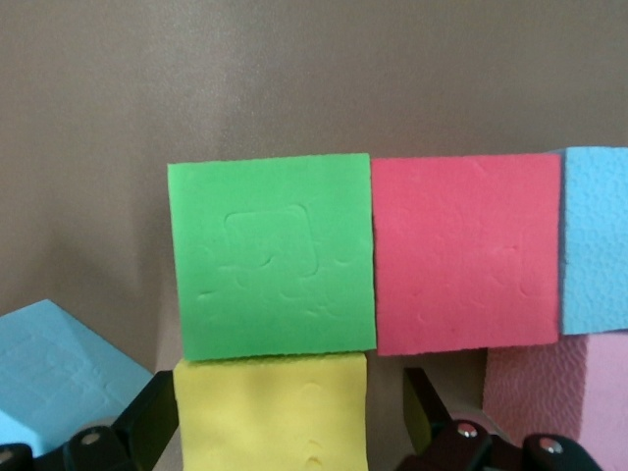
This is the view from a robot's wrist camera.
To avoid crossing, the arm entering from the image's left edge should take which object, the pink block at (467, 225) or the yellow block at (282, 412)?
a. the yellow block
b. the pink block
a

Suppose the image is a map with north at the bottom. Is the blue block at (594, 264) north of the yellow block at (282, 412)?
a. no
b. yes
a

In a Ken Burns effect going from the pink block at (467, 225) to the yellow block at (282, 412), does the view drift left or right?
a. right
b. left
b

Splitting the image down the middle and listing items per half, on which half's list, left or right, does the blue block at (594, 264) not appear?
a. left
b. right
a

